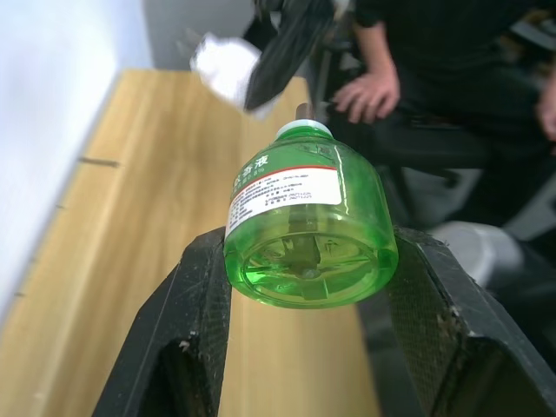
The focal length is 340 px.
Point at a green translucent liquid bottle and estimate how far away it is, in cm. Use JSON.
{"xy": [305, 226], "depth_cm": 7.2}
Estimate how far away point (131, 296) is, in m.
0.304
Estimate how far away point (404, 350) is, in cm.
7.8
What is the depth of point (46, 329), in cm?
28.0
